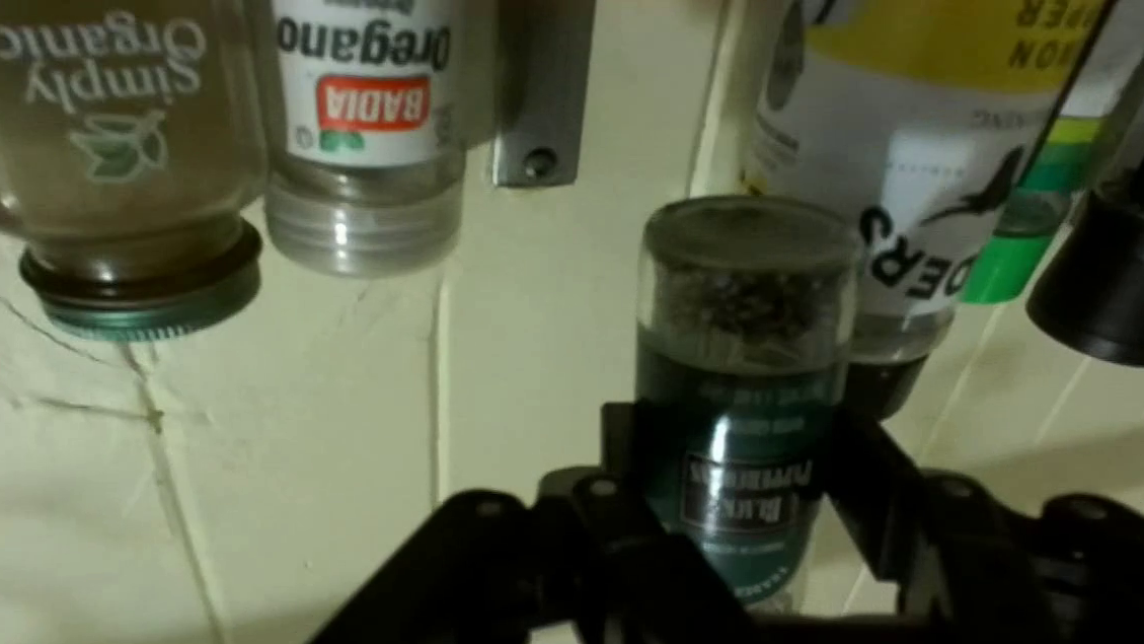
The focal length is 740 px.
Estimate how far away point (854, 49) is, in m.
0.153
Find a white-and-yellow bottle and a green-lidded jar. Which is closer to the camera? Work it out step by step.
White-and-yellow bottle: at (882, 152), depth ≈ 16.1 cm
Green-lidded jar: at (102, 152), depth ≈ 12.2 cm
Depths: 12.2 < 16.1
Closer to the camera: green-lidded jar
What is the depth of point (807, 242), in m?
0.140
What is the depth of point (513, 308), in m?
0.241
